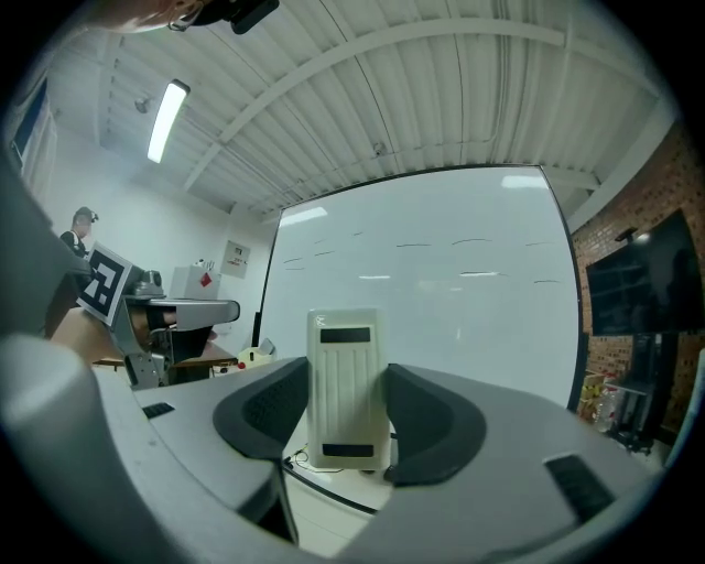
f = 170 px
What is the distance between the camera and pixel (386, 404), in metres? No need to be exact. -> Looks like 0.1 m.
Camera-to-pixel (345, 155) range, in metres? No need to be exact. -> Pixel (345, 155) sits about 1.5 m away.
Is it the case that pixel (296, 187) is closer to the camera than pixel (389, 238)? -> No
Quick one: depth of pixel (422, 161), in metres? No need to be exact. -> I'd estimate 1.5 m.
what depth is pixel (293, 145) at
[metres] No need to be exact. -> Around 1.4 m.
